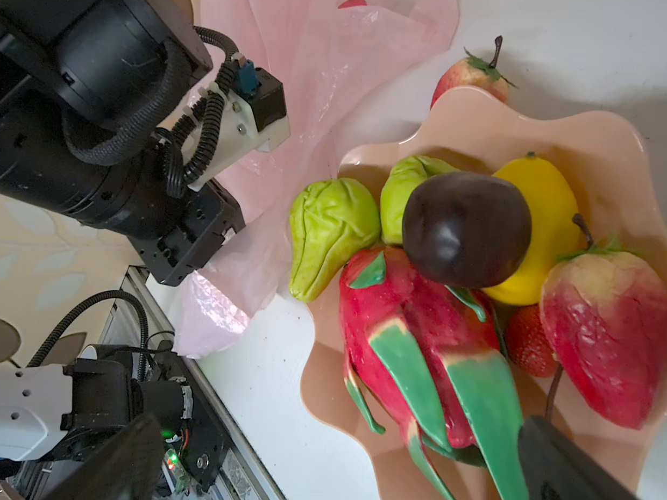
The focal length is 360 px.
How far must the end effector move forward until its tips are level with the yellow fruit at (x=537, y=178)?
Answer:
13.0 cm
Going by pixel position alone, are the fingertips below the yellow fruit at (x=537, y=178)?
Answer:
yep
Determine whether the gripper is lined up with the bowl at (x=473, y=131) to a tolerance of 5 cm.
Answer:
nope
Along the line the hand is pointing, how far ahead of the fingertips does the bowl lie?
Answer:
19.2 cm
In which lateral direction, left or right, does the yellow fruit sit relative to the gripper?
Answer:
right
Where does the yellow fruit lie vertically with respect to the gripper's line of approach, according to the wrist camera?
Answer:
up 2.0 cm
